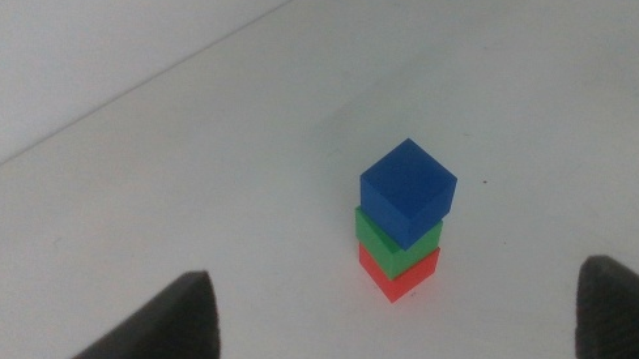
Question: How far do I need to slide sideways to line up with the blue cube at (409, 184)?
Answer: Around 1.6 centimeters right.

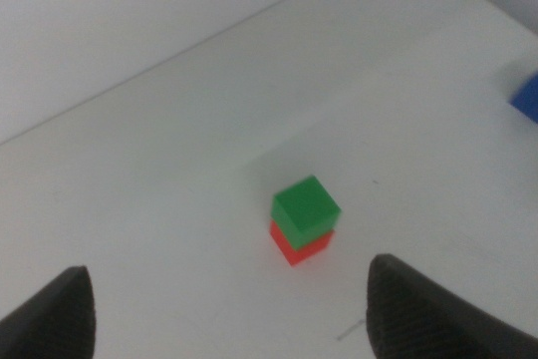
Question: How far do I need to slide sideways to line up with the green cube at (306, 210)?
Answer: Around 8.1 centimeters right.

